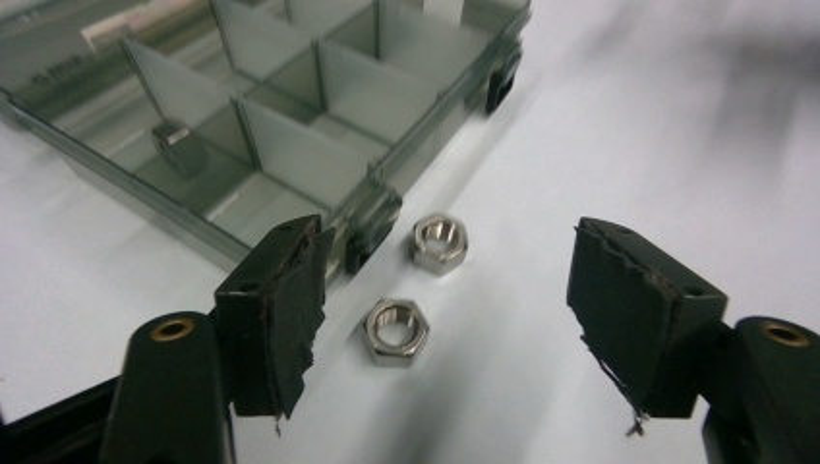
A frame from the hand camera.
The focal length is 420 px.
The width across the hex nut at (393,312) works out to 2 centimetres.
